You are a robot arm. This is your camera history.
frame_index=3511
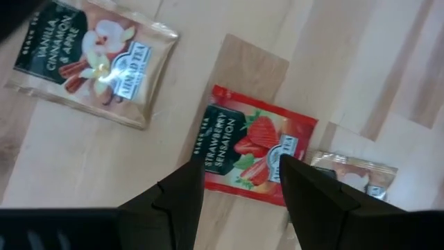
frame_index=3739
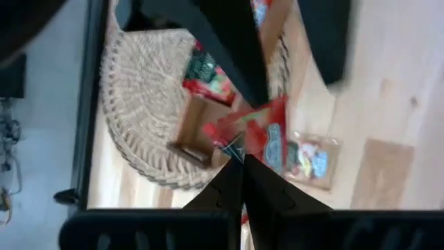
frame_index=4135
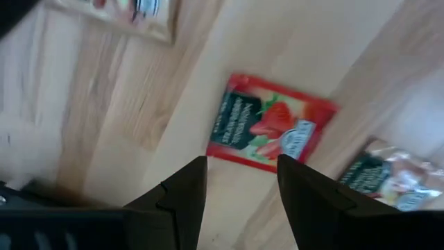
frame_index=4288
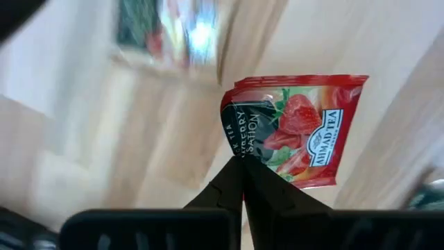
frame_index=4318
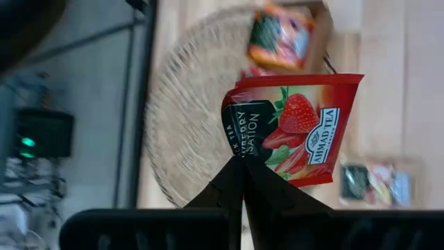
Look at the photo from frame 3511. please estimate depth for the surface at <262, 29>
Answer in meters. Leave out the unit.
0.144
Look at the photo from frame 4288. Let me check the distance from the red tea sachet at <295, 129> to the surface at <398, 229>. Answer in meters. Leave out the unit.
0.073
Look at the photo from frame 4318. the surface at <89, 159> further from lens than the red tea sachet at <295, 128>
yes
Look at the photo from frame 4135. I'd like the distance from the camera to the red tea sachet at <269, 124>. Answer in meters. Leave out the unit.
0.160
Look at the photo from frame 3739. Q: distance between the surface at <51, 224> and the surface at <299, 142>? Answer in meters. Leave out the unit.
2.639
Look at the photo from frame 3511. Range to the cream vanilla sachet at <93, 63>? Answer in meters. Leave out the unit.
0.126
